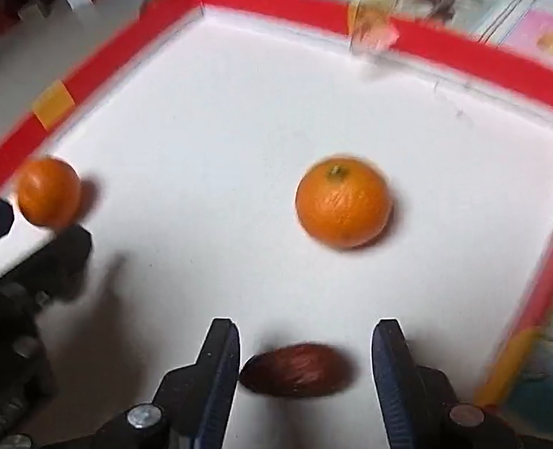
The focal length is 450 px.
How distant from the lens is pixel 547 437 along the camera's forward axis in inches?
4.16

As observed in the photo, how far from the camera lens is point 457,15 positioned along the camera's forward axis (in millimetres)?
232

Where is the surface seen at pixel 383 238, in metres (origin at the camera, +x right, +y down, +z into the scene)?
(0.037, 0.005, 0.155)

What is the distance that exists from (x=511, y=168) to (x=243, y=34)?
0.173 meters

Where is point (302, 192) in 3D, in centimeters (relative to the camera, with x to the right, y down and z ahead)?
(0.9, -1.1, 14.8)

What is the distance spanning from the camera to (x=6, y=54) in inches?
104.87

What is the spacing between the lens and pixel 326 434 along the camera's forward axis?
123 mm

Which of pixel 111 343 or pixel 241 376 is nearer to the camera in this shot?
pixel 241 376

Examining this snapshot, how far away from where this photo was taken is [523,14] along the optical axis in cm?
21.7

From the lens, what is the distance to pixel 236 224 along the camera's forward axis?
17.4cm

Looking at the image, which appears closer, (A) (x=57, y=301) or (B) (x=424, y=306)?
(B) (x=424, y=306)

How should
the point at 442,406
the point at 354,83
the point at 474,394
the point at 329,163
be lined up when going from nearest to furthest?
the point at 442,406 < the point at 474,394 < the point at 329,163 < the point at 354,83

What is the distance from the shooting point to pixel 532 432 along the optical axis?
0.355ft

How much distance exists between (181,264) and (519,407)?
130mm

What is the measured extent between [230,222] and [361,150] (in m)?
0.061

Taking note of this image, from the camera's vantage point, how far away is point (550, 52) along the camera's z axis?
0.636 ft

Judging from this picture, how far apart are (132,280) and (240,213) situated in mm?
51

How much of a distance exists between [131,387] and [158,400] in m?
0.068

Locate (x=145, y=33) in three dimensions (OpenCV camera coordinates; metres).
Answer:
(-0.084, -0.119, 0.255)

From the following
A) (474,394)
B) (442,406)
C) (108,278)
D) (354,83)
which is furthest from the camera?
(354,83)

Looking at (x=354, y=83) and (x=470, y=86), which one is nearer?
(x=470, y=86)

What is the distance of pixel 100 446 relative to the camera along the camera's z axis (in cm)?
6.9

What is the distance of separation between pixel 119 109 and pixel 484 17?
0.723ft
